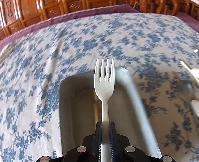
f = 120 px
- Say whether the blue-flowered tablecloth at (15, 100) is located less than 6 inches from the camera that shot this. True or false?
- False.
- depth of point (33, 52)
- 15.5 inches.
- Please report the distance between the lens and the white plastic fork at (104, 88).
- 6.1 inches.
